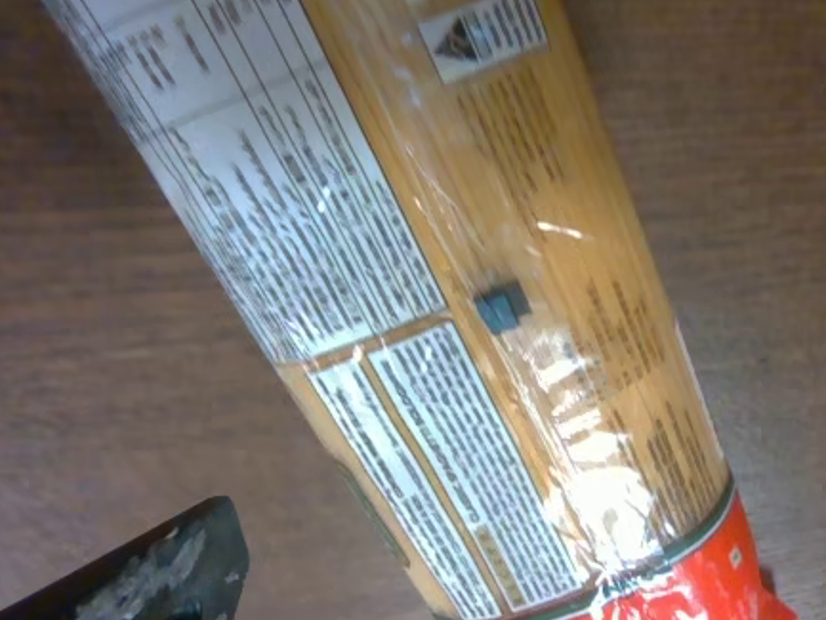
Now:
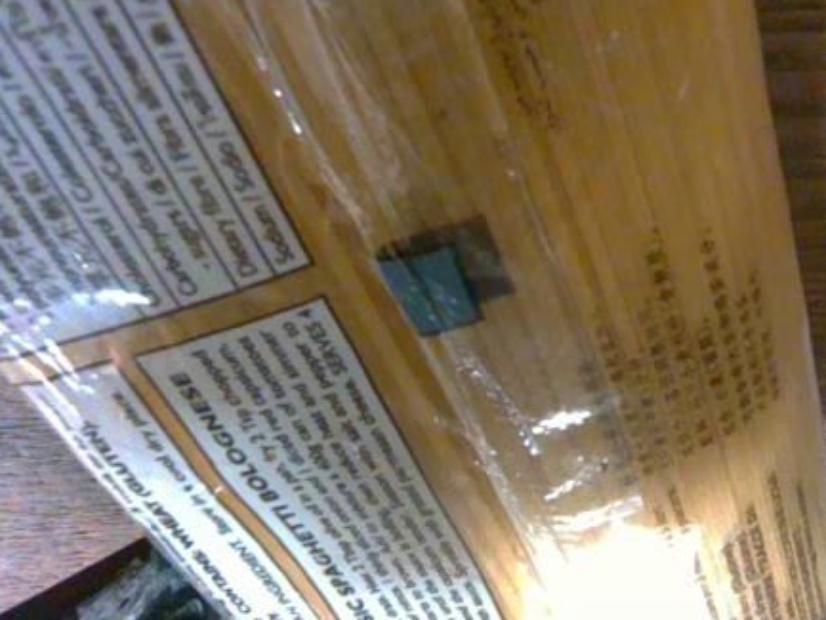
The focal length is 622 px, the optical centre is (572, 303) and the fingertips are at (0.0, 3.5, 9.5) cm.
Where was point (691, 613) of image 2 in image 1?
[635, 484]
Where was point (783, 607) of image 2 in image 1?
[687, 484]
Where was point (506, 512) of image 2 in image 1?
[534, 423]
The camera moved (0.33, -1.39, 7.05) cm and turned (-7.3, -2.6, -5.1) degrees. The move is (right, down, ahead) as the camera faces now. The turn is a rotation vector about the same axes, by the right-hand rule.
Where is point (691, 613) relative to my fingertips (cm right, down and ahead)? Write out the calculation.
Match in image 1: (635, 484)
Lens distortion: small
With the camera's turn undone = (635, 484) rotated by (7.3, 2.6, 5.1) degrees = (649, 407)
Parallax in y = 407 - 613 = -206 px
Pixels from centre = 407 - 303 = 104 px
Depth = (focal length * move down - pixels from centre * move ahead) / parallax = (622 * (-1.39) - 104 * 7.05) / (-206) = (-864.58 - 733.2) / (-206) = -1597.78 / (-206) = 7.8 cm
Right of the camera = (x - centre x) * depth / focal length = (691 - 572) * 7.8 / 622 = 1.5 cm
Down from the camera = (y - centre y) * depth / focal length = (613 - 303) * 7.8 / 622 = 3.9 cm
From the fingertips = (right, down, depth) - fingertips = (1.5, 3.9, 7.8) - (0.0, 3.5, 9.5) = (1.5, 0.4, -1.7) cm
Would closing now pinch that exact spot? yes
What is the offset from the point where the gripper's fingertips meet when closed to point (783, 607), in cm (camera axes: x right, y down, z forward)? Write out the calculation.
Match in image 1: (687, 484)
Lens distortion: small
With the camera's turn undone = (687, 484) rotated by (7.3, 2.6, 5.1) degrees = (700, 412)
Parallax in y = 412 - 607 = -195 px
Pixels from centre = 412 - 303 = 109 px
Depth = (focal length * move down - pixels from centre * move ahead) / parallax = (622 * (-1.39) - 109 * 7.05) / (-195) = (-864.58 - 768.45) / (-195) = -1633.03 / (-195) = 8.4 cm
Right of the camera = (x - centre x) * depth / focal length = (783 - 572) * 8.4 / 622 = 2.8 cm
Down from the camera = (y - centre y) * depth / focal length = (607 - 303) * 8.4 / 622 = 4.1 cm
From the fingertips = (right, down, depth) - fingertips = (2.8, 4.1, 8.4) - (0.0, 3.5, 9.5) = (2.8, 0.6, -1.1) cm
Would closing now pinch that exact spot? maybe
